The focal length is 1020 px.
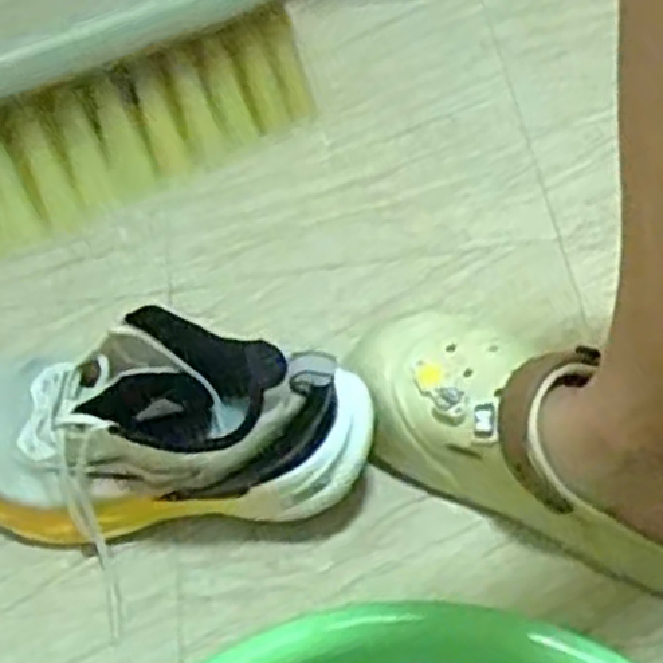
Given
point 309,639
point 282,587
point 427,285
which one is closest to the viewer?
point 309,639

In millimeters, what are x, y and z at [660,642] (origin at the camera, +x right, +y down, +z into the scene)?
(191, 179, 608)

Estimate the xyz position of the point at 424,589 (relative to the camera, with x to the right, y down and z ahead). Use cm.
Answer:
(5.6, 15.5, 62.9)

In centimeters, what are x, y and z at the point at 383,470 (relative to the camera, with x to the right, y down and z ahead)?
(3.3, 8.8, 66.0)

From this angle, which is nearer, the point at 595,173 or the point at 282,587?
the point at 282,587

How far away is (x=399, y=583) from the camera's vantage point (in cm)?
62.9

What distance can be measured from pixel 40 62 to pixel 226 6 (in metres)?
0.029

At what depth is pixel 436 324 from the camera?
0.650m

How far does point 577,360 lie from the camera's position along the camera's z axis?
1.982ft

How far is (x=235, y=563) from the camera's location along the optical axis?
0.646 meters

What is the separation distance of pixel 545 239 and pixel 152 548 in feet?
1.184

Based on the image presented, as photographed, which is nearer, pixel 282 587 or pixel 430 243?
pixel 282 587

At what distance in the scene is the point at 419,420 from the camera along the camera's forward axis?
24.56 inches

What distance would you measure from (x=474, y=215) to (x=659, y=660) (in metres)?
0.337

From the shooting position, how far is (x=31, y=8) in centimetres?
95.1

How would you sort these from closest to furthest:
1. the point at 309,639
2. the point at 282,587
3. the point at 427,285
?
the point at 309,639
the point at 282,587
the point at 427,285

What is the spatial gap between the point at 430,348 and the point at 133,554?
0.225 meters

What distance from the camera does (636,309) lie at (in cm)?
51.3

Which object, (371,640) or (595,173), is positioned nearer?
(371,640)

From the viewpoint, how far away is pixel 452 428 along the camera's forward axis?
2.026ft

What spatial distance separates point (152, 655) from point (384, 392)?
20.6cm

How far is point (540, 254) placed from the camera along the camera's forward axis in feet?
2.486

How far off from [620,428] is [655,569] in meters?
0.101
